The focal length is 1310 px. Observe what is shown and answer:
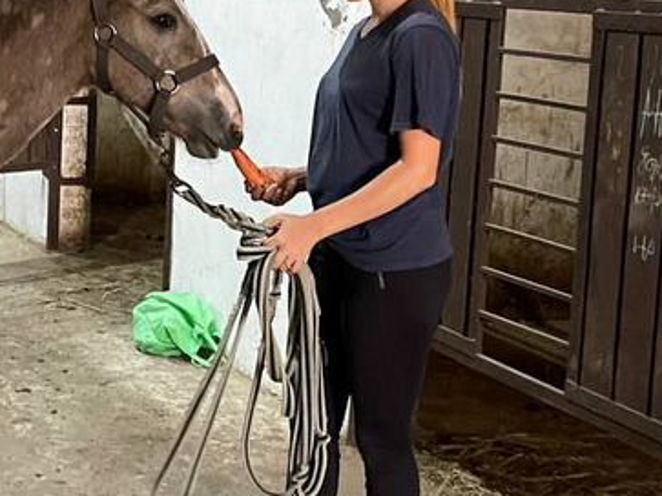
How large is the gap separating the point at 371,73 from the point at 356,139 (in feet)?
0.41

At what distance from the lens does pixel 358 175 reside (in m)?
2.30

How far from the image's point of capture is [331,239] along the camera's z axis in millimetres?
2351

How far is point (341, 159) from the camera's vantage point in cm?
232

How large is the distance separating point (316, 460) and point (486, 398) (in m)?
2.13

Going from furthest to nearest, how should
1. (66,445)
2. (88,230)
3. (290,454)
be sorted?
(88,230) > (66,445) > (290,454)

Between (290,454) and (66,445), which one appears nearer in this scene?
(290,454)

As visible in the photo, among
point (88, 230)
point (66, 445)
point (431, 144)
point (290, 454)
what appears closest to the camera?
point (431, 144)

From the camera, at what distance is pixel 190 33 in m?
2.45

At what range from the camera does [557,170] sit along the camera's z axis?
18.1 ft

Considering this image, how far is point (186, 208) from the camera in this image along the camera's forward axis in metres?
4.94

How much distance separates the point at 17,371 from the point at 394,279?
2.33 meters

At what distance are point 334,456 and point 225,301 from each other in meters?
2.20

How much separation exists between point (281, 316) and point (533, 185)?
167cm

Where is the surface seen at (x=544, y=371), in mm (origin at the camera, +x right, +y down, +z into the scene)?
(748, 431, 4883)

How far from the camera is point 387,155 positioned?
2.28 metres

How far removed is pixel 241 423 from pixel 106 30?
1848mm

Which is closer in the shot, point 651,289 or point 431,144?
point 431,144

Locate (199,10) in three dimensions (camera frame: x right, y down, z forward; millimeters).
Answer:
(-485, -882, 4791)

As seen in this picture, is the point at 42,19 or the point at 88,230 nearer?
the point at 42,19

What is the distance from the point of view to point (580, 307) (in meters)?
2.97

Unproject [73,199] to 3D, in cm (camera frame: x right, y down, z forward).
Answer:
(-125, -23, 626)

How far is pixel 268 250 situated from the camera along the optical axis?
218cm
